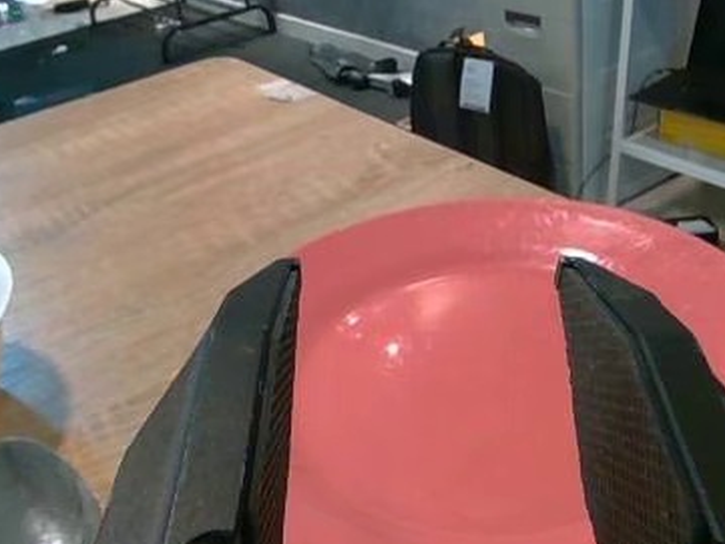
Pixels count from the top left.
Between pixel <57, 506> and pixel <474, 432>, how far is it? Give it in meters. 0.134m
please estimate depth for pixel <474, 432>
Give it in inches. 10.8in
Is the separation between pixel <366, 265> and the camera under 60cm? yes
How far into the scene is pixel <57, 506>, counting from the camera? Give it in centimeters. 25.9cm
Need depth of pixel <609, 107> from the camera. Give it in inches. 59.0in
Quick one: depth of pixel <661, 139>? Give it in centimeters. 144.1cm
